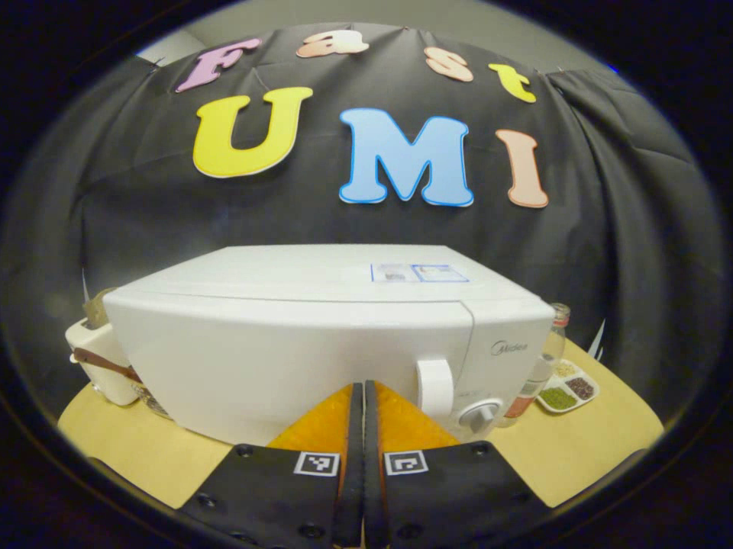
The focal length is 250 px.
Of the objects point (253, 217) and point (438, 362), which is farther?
point (253, 217)

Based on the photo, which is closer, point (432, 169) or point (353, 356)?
point (353, 356)

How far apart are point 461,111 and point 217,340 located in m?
0.833

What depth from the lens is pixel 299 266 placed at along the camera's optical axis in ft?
0.843

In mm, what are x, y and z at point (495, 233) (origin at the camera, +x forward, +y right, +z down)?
(599, 358, -129)

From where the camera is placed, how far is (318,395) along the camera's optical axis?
0.511 ft

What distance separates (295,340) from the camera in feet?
0.457

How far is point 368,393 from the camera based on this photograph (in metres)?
0.128

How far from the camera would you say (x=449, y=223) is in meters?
0.598

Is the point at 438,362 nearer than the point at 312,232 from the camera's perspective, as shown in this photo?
Yes

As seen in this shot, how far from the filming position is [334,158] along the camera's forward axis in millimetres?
558

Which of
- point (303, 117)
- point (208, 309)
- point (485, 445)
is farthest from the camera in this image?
point (303, 117)

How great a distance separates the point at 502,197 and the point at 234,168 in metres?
0.741

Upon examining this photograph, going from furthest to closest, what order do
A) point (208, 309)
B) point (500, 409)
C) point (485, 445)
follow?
point (500, 409) > point (208, 309) > point (485, 445)

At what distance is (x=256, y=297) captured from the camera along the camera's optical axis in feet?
0.529

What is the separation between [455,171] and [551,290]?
51.5 centimetres

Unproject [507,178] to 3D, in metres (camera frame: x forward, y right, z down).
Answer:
(0.575, 0.412, -0.322)

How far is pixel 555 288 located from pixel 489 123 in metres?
0.634

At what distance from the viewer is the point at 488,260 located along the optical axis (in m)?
0.611

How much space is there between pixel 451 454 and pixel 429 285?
0.505 ft

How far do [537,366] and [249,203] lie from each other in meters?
0.702

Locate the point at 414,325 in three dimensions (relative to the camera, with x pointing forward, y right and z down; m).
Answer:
(0.139, 0.029, 0.034)

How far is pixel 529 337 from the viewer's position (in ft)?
0.488
